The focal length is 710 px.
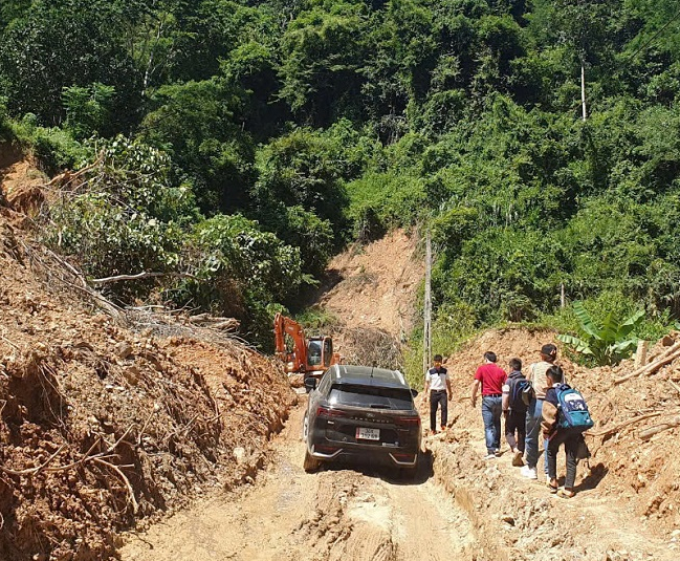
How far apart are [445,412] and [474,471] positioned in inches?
135

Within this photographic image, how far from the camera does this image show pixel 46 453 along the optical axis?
20.8ft

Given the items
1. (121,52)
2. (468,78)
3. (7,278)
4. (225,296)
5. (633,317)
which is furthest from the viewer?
(468,78)

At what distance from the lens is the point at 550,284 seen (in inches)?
1200

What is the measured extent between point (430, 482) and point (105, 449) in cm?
507

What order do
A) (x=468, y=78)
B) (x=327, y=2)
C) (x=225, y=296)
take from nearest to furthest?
(x=225, y=296), (x=468, y=78), (x=327, y=2)

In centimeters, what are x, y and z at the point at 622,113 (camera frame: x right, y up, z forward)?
(1710, 1008, 4262)

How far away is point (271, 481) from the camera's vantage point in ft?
31.9

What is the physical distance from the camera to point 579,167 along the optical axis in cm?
3828

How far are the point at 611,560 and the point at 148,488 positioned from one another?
14.8 feet

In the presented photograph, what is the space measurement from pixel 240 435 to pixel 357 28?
4421cm

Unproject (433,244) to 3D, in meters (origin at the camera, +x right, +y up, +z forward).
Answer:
(4.34, 1.67, 33.00)

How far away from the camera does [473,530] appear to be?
8.09 meters

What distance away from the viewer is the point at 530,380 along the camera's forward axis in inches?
337

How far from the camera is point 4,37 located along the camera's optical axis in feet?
106

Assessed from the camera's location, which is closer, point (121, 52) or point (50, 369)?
point (50, 369)

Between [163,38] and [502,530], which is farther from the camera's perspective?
[163,38]

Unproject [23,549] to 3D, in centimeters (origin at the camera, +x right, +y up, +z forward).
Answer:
(-237, -202, 541)

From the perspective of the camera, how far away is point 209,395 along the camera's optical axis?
11.0m

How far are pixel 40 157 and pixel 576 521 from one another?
850 inches

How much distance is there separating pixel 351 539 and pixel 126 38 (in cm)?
3335

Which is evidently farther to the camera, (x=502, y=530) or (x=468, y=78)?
(x=468, y=78)

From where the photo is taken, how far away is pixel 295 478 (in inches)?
390
